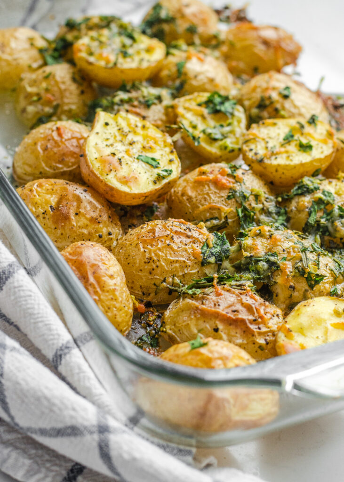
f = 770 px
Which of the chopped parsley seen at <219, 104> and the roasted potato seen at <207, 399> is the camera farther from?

the chopped parsley

